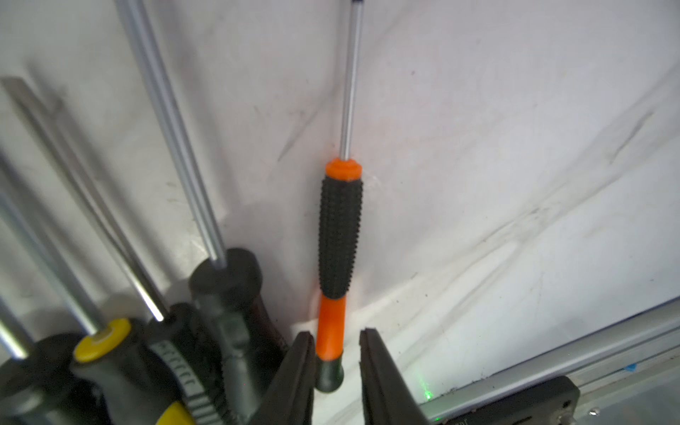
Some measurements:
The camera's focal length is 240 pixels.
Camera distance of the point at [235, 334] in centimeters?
7.5 centimeters
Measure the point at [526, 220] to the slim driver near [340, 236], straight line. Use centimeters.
8.5 centimeters
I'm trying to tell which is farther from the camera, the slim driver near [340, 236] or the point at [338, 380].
the point at [338, 380]
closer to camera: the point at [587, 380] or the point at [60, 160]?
the point at [60, 160]
